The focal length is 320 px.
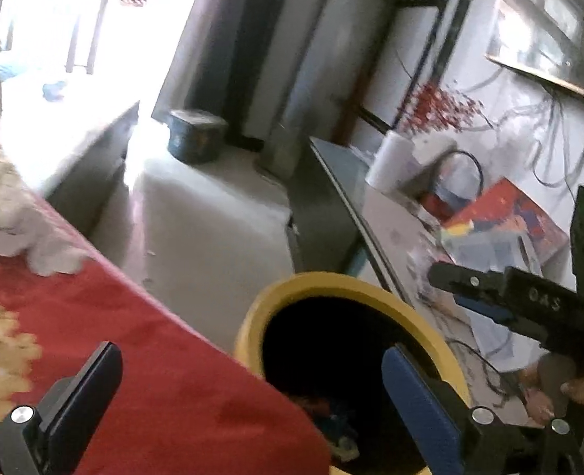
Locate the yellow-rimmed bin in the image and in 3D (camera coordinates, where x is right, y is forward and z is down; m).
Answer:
[357, 286], at (0.086, 0.409, 0.062)

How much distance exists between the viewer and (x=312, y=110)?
1.725 meters

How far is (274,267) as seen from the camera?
4.109 ft

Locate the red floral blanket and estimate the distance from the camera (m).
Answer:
[9, 333], 0.123 m

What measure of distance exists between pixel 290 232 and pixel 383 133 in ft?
2.353

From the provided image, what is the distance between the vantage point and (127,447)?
4.36 inches

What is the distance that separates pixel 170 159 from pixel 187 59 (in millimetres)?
644

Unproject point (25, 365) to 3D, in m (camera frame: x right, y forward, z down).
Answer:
(-0.137, 0.115, 0.066)

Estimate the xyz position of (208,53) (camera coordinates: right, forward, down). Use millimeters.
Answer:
(-461, 1655, -1109)

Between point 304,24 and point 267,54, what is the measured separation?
317mm

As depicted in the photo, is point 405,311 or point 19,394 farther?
point 405,311

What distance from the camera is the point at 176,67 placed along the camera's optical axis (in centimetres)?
167.8

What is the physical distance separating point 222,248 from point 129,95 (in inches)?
29.57

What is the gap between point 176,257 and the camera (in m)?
1.098

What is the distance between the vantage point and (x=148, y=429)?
0.123 metres

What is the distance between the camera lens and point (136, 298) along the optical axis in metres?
0.185

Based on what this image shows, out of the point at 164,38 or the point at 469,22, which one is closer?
the point at 469,22

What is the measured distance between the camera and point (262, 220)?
1.511 meters

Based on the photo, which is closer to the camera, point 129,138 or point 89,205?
point 89,205
